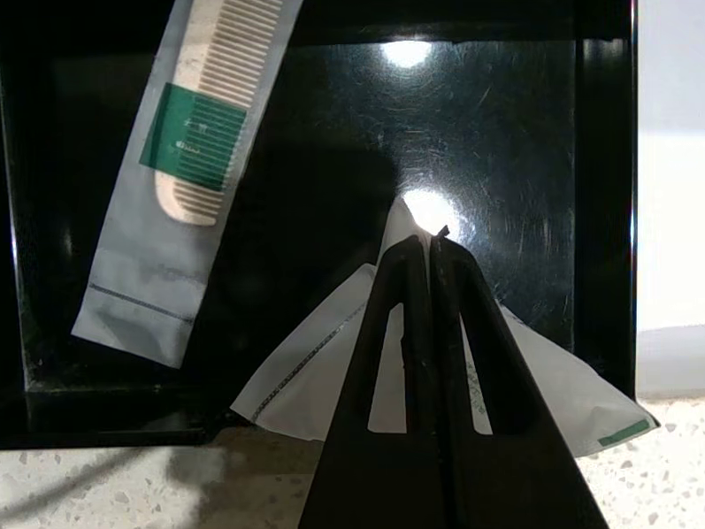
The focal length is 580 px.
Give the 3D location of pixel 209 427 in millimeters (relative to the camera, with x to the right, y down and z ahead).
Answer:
(-42, 48, 171)

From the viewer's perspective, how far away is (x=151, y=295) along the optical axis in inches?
7.82

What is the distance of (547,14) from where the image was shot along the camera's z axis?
18.9cm

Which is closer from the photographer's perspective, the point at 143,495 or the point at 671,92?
the point at 143,495

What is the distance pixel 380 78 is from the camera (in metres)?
0.19

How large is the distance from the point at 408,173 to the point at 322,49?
4.9cm

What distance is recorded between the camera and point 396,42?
7.53 inches

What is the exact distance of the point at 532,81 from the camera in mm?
191

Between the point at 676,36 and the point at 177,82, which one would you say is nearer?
the point at 177,82

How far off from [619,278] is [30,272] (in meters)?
0.19

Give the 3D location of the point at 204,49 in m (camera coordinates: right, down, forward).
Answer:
(-0.048, -0.069, 0.190)

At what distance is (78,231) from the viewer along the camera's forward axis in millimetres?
200

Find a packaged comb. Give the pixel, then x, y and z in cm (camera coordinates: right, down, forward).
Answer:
(192, 163), at (-5.2, -3.3, 19.3)

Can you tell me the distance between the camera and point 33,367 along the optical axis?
0.20 metres

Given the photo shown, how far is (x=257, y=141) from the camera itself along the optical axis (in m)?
0.20

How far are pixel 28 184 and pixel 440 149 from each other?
140 millimetres

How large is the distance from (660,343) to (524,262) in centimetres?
15.6

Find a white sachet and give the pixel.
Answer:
(307, 375)

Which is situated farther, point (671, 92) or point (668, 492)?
point (671, 92)
